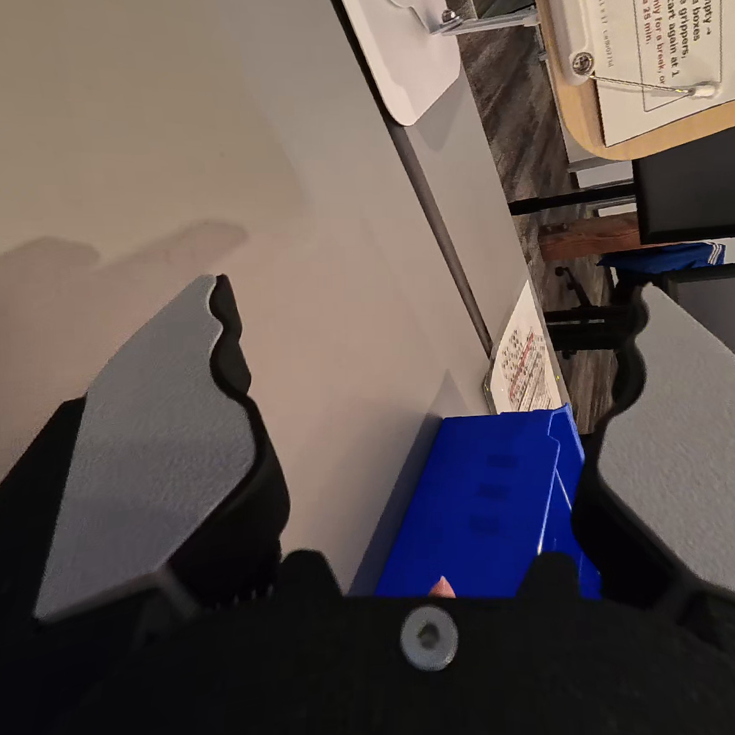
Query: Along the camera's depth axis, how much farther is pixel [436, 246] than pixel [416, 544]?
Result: about 59 millimetres
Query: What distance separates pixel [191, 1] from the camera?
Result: about 203 millimetres
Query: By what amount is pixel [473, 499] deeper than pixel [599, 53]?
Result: about 81 millimetres
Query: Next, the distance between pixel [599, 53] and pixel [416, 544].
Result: about 320 millimetres
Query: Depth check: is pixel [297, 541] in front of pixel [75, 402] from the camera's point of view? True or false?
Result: false
